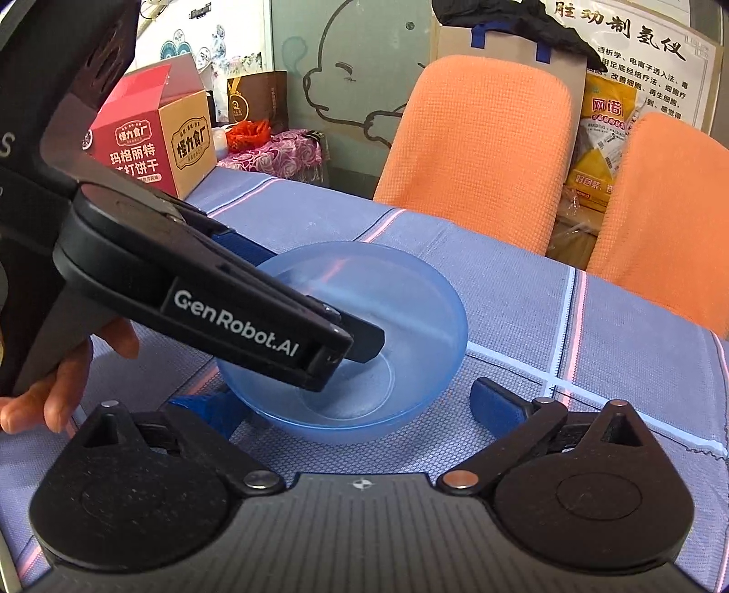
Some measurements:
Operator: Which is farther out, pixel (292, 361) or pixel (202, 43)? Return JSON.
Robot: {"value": "pixel (202, 43)"}
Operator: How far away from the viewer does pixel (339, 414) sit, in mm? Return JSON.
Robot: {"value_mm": 151}
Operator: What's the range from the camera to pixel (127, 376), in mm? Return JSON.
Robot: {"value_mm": 162}
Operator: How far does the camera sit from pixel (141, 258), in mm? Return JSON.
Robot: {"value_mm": 69}
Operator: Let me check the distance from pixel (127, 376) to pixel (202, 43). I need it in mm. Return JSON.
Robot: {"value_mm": 2153}
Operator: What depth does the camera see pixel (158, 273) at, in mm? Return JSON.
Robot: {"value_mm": 72}
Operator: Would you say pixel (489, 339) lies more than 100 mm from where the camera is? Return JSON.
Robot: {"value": true}
